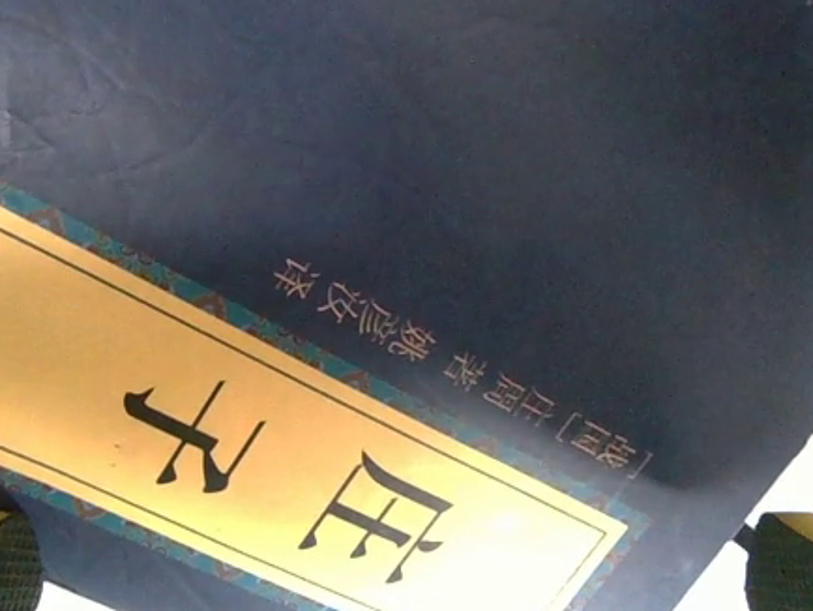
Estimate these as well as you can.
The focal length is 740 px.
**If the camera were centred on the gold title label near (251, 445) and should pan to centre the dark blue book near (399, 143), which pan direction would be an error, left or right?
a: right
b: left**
b

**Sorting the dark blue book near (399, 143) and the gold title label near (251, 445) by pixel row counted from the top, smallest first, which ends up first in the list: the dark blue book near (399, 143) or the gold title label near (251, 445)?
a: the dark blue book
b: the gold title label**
a

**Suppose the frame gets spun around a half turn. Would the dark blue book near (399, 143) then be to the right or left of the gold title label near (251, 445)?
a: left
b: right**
a

